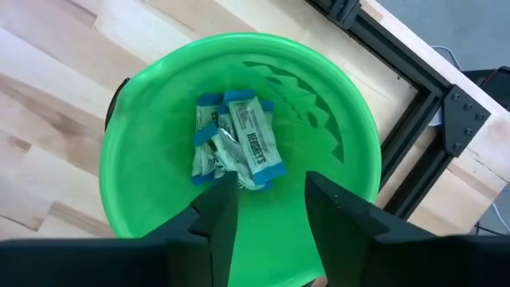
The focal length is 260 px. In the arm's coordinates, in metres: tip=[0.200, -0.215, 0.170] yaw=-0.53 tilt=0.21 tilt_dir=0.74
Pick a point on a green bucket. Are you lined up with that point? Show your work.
Green bucket: at (323, 120)
Spot straight below the gripper: (256, 138)
Offset right in the picture ~ 0.047 m
Offset up in the picture ~ 0.021 m
Picture right, in the arm's axes = (cos(yaw), sin(yaw)) = (cos(-0.53), sin(-0.53)) = (0.863, -0.506)
Picture up, in the arm's axes = (-sin(yaw), cos(yaw)) = (0.506, 0.863)
Move = offset right * picture right + offset up * picture up = 0.047 * (0.863, -0.506) + 0.021 * (0.506, 0.863) = (0.051, -0.006) m
Goal = tip + move = (0.200, -0.215) + (0.051, -0.006) = (0.251, -0.221) m
Distance to move = sqrt(0.051**2 + (-0.006)**2) = 0.051 m
Lined up (within 0.02 m)? 0.051 >= 0.02, so no
